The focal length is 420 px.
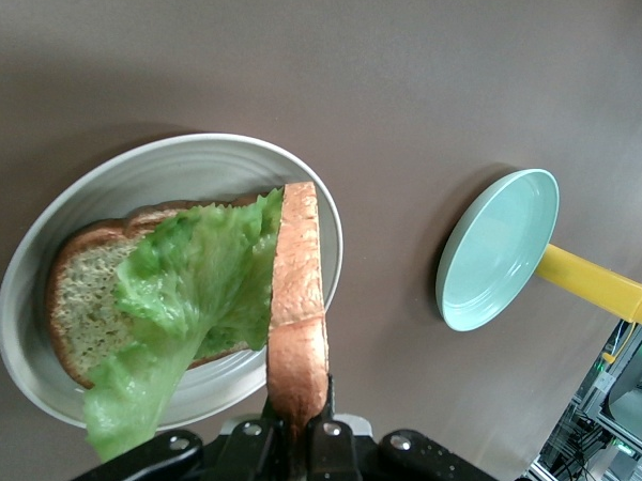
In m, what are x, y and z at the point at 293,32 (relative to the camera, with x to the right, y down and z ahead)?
(-0.015, -0.118, 0.235)

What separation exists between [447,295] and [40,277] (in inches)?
14.62

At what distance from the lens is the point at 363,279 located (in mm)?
370

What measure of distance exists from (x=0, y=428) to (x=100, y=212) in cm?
14.6

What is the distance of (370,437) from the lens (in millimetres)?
121

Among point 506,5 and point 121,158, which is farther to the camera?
point 506,5

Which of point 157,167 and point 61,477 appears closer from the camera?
point 157,167

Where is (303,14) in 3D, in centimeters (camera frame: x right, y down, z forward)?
(-1.0, -12.8, 23.3)

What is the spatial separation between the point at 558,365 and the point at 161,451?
104.0cm

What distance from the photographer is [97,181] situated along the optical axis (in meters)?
0.19

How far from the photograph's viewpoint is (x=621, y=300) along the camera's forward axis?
485 mm

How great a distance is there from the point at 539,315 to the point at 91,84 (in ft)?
2.39

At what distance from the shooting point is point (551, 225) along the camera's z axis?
19.27 inches

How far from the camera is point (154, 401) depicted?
214 mm

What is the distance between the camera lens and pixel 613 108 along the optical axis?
0.52 metres

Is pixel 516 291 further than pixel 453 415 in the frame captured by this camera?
No

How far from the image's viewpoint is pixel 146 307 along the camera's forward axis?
21.0cm
